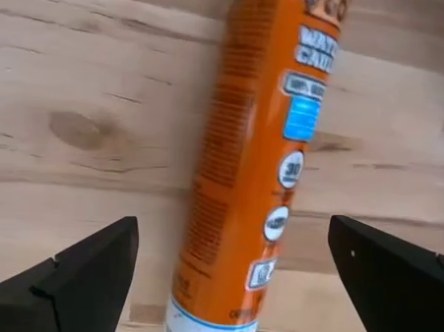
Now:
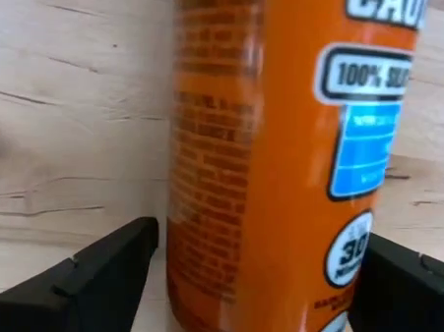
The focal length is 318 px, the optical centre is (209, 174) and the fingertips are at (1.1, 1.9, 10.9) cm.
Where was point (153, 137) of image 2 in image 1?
[196, 123]
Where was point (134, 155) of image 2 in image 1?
[185, 133]
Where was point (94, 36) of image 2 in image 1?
[172, 66]
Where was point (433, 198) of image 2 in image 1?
[367, 163]
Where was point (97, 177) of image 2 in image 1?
[163, 147]
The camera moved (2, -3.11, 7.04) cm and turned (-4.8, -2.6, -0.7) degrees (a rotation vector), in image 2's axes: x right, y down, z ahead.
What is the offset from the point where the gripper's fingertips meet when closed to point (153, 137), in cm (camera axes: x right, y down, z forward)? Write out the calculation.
Match in image 1: (196, 123)
Lens distortion: small
Corrected for the turn = (196, 123) rotated by (4.8, 2.6, 0.7) degrees = (211, 95)
Parallax in x = 211 - 153 = 58 px
Pixels from centre = 211 - 209 = 2 px
Depth = (focal length * move right - pixels from centre * move ahead) / parallax = (318 * 2 - 2 * 7.04) / 58 = (636 - 14.08) / 58 = 621.92 / 58 = 10.7 cm
Right of the camera = (x - centre x) * depth / focal length = (153 - 209) * 10.7 / 318 = -1.9 cm
Down from the camera = (y - centre y) * depth / focal length = (137 - 174) * 10.7 / 318 = -1.2 cm
From the fingertips = (right, down, depth) - fingertips = (-1.9, -1.2, 10.7) - (1.1, 1.9, 10.9) = (-3.0, -3.1, -0.2) cm
Is that point where the fingertips would close? no
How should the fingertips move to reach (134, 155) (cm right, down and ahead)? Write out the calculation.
Match in image 1: (185, 133)
Lens distortion: small
Corrected for the turn = (185, 133) rotated by (4.8, 2.6, 0.7) degrees = (200, 105)
Parallax in x = 200 - 134 = 66 px
Pixels from centre = 200 - 209 = -9 px
Depth = (focal length * move right - pixels from centre * move ahead) / parallax = (318 * 2 - (-9) * 7.04) / 66 = (636 - (-63.36)) / 66 = 699.36 / 66 = 10.6 cm
Right of the camera = (x - centre x) * depth / focal length = (134 - 209) * 10.6 / 318 = -2.5 cm
Down from the camera = (y - centre y) * depth / focal length = (155 - 174) * 10.6 / 318 = -0.6 cm
From the fingertips = (right, down, depth) - fingertips = (-2.5, -0.6, 10.6) - (1.1, 1.9, 10.9) = (-3.6, -2.5, -0.3) cm
Is that point where the fingertips would close? no
